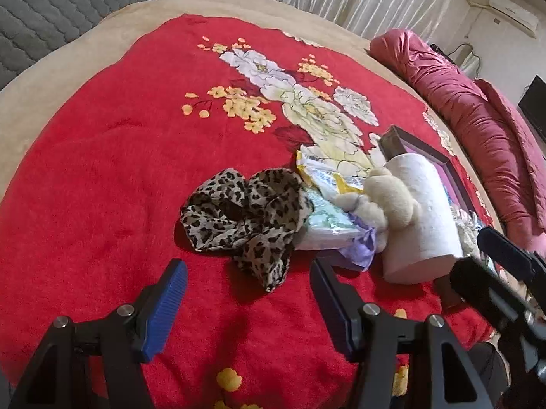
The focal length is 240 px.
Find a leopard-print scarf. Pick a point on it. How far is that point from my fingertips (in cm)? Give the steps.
Where the fingertips would meet: pixel (250, 262), depth ≈ 13.1 cm
Leopard-print scarf: pixel (245, 220), depth ≈ 16.7 cm
Ahead = object depth - fingertip depth = 16.7 - 13.1 = 3.6 cm
Right of the fingertips ≈ -0.3 cm
Down from the fingertips ≈ -2.0 cm
Straight-line distance = sqrt(ahead^2 + right^2 + down^2) = sqrt(3.6^2 + (-0.3)^2 + (-2.0)^2) = 4.1 cm
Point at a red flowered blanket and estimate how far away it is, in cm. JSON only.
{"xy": [97, 182], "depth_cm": 16.9}
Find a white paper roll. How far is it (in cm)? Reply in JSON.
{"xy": [424, 216], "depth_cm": 17.6}
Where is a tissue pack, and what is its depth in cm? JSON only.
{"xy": [325, 224], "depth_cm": 16.0}
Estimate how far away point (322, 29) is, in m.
0.935
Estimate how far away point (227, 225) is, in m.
0.168
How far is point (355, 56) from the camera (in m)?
0.745
